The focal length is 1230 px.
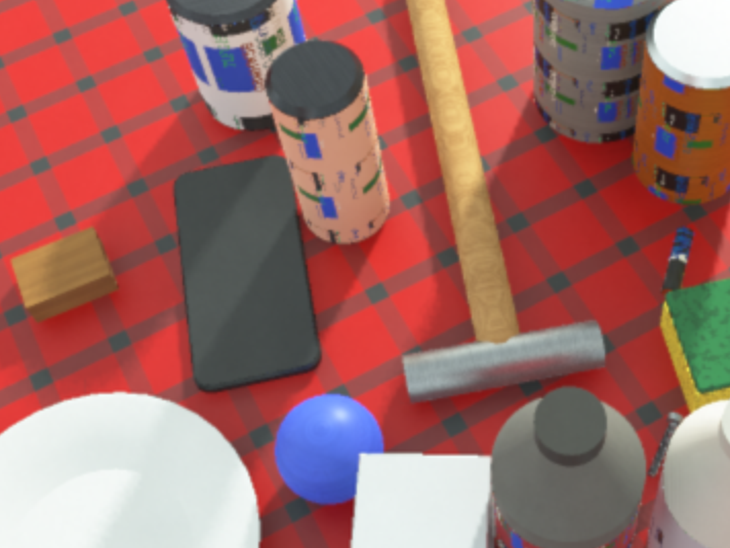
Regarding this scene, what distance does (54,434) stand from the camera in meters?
0.698

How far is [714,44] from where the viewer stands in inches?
25.36

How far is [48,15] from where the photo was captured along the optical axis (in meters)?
0.876

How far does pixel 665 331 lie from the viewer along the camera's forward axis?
27.12 inches

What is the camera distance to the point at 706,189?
71.9 centimetres

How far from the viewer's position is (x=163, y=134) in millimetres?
812

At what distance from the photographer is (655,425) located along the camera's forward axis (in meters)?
0.671

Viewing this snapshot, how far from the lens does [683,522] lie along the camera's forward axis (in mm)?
532

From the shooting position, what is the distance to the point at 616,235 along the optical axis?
734mm
